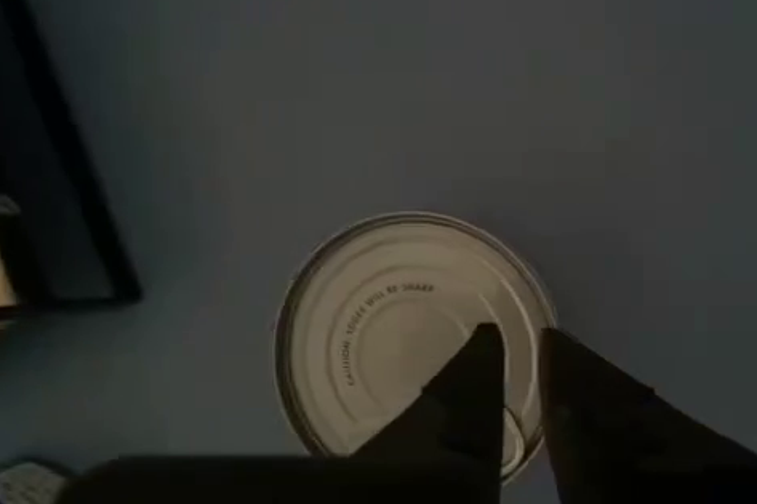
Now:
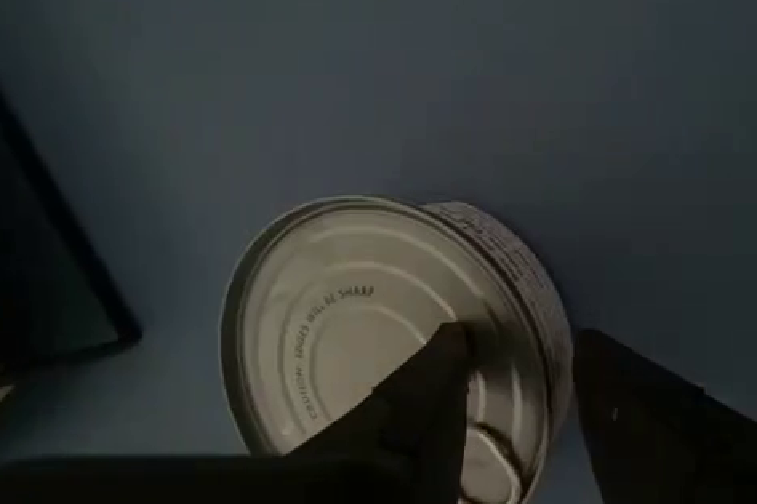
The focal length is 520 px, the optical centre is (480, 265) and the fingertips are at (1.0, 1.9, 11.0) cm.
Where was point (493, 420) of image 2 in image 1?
[512, 402]
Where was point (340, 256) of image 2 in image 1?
[394, 259]
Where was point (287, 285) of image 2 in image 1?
[342, 281]
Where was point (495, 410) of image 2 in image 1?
[515, 395]
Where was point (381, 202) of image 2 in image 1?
[442, 218]
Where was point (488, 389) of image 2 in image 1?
[513, 379]
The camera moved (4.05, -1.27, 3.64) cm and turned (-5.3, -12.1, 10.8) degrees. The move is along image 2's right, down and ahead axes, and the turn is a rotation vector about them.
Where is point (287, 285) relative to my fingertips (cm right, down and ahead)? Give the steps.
Same point in image 1: (342, 281)
Lens distortion: small
Without the rotation = (342, 281) rotated by (5.3, 12.1, -10.8) degrees = (455, 248)
Disparity in x = 455 - 287 = 168 px
Pixels from centre = 455 - 480 = -25 px
Depth = (focal length · move right - pixels from centre · move ahead) / disparity = (520 · 4.05 - (-25) · 3.64) / 168 = (2106 - (-91)) / 168 = 2197 / 168 = 13.1 cm
Right of the camera = (x - centre x) · depth / focal length = (287 - 480) · 13.1 / 520 = -4.9 cm
Down from the camera = (y - centre y) · depth / focal length = (285 - 265) · 13.1 / 520 = 0.5 cm
Offset = (right, down, depth) - fingertips = (-4.9, 0.5, 13.1) - (1.0, 1.9, 11.0) = (-5.9, -1.4, 2.1) cm
If I closed now, would that point be between the fingertips? no
